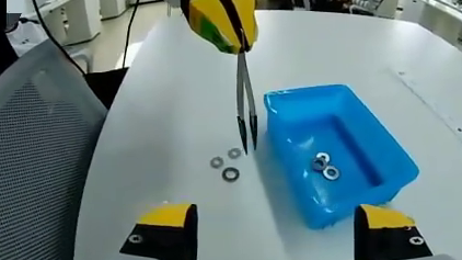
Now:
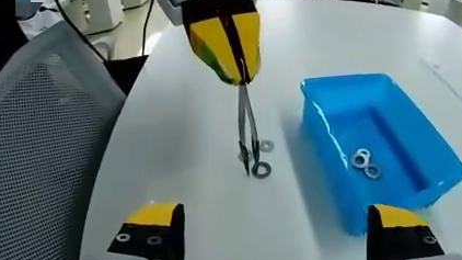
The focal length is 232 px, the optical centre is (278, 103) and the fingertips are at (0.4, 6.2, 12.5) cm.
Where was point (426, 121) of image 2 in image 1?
[381, 126]
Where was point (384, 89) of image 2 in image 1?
[343, 98]
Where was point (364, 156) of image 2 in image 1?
[323, 160]
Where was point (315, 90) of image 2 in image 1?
[278, 102]
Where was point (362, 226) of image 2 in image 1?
[320, 221]
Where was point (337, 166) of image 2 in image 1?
[299, 169]
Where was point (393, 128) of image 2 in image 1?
[351, 134]
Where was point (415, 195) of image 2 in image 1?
[370, 192]
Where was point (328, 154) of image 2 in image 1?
[290, 159]
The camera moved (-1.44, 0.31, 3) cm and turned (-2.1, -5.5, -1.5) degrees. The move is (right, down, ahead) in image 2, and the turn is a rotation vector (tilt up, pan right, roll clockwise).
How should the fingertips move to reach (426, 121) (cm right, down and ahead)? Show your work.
In image 1: (381, 126)
Lens distortion: too large to triangulate
Depth by eye ~ 21.2 cm
Right of the camera ~ 15.9 cm
Down from the camera ~ 1.9 cm
From the fingertips = (right, down, depth) - fingertips = (15.9, 1.9, 21.2) - (0.4, 6.2, 12.5) = (15.5, -4.3, 8.7) cm
Between the fingers? no
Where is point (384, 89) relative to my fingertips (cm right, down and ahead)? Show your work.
In image 1: (343, 98)
Lens distortion: too large to triangulate
Depth by eye ~ 27.7 cm
Right of the camera ~ 13.7 cm
Down from the camera ~ -1.8 cm
From the fingertips = (right, down, depth) - fingertips = (13.7, -1.8, 27.7) - (0.4, 6.2, 12.5) = (13.3, -8.0, 15.2) cm
Between the fingers? no
